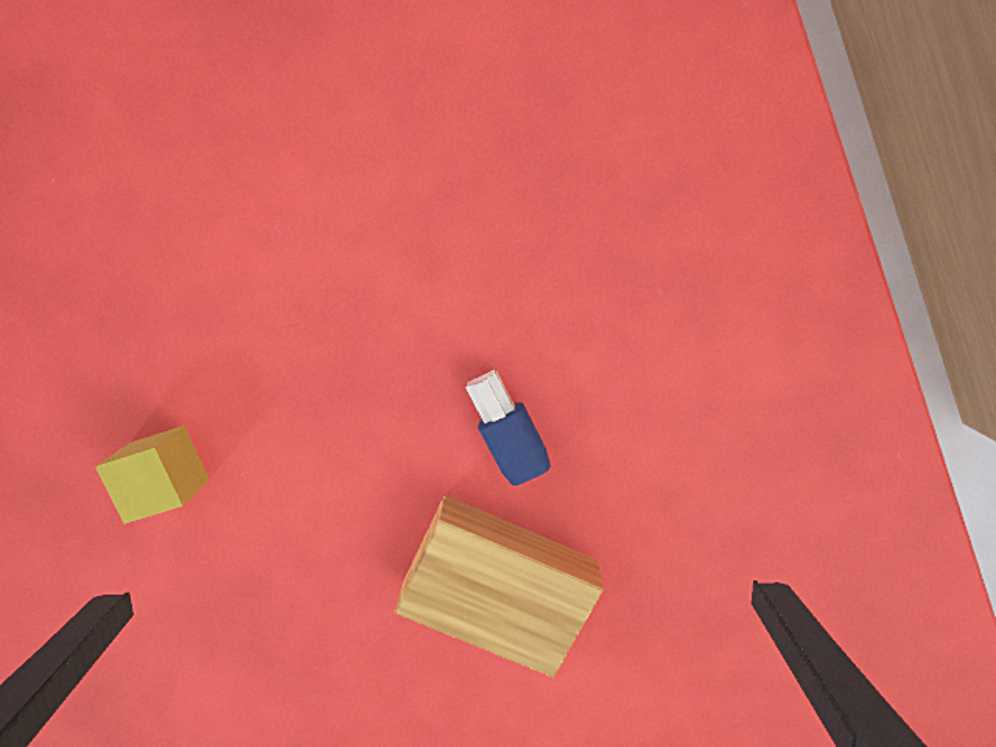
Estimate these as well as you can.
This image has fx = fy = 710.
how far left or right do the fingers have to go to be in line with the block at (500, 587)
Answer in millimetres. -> 11 mm to the right
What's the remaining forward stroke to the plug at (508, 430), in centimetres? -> 12.8 cm
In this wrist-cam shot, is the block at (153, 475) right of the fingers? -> no
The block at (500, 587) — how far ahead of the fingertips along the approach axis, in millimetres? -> 118 mm
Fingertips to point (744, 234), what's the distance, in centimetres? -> 17.5 cm
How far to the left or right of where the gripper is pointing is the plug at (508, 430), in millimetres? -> 14 mm to the right
